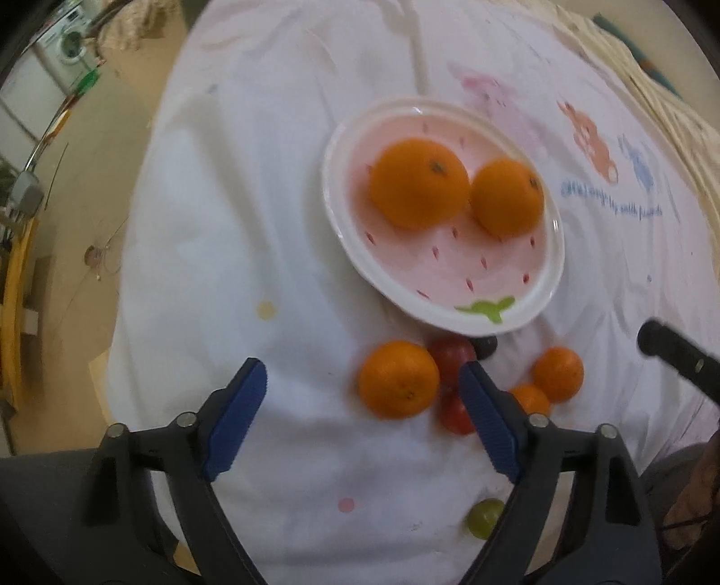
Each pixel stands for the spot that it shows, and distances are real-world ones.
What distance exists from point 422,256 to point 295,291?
0.089 meters

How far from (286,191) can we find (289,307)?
73mm

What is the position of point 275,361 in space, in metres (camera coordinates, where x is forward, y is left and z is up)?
(0.139, 0.046, -0.038)

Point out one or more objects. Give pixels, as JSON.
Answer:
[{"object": "green grape", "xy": [484, 518]}]

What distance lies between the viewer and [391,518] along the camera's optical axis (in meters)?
0.127

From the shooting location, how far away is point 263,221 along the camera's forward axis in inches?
5.85

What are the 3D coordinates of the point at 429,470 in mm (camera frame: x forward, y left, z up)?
(145, -43, -115)

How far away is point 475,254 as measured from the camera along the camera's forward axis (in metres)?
0.195

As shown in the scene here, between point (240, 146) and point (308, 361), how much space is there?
0.465 feet

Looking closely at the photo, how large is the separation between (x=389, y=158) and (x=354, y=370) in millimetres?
125

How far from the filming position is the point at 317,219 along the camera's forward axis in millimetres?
165

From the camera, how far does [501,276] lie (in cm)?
19.2

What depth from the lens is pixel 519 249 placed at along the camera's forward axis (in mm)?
199

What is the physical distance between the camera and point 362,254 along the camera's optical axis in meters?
0.155

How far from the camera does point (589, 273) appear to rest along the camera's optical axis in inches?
7.70

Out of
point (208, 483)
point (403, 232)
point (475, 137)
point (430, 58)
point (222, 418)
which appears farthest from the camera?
point (430, 58)

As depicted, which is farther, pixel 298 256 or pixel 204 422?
pixel 298 256

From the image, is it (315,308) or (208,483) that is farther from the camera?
(315,308)
